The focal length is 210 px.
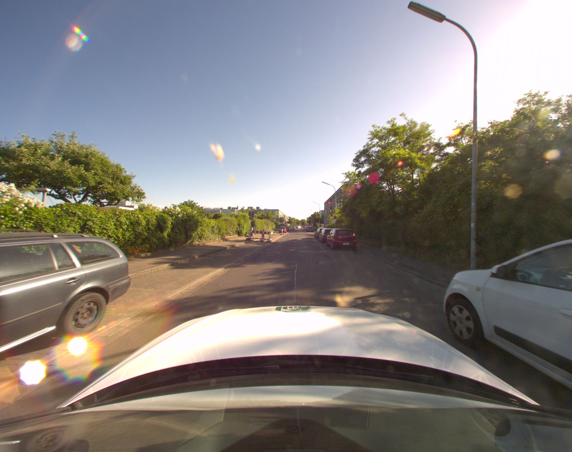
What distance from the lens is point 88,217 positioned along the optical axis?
6.62 meters

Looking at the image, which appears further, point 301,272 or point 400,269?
point 400,269

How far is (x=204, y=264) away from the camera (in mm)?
8737

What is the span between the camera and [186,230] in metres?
12.8

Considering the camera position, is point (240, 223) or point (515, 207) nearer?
point (515, 207)

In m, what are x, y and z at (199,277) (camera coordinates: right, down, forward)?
(-2.79, 1.63, 6.63)

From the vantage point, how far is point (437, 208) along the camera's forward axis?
10795 mm

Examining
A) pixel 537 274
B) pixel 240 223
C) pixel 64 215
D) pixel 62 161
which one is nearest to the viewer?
pixel 537 274

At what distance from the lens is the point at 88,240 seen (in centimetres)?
344

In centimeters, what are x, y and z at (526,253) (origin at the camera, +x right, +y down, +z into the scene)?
(252, 30, 227)

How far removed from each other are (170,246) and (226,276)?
633 centimetres

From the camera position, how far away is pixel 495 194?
26.1ft

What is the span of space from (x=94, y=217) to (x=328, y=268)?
7.95 m

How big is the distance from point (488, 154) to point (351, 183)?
19.8m

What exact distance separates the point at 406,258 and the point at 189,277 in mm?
9451

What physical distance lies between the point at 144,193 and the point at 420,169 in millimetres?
18830

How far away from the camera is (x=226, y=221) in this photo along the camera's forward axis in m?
21.4

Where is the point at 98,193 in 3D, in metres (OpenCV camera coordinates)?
(-9.49, -1.52, 10.59)

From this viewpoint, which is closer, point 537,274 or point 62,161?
point 537,274

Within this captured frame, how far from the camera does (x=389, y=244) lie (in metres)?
14.4

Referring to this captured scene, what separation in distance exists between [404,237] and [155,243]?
511 inches

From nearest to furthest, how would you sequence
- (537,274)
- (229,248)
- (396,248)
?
(537,274), (396,248), (229,248)

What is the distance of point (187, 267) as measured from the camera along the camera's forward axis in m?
8.04
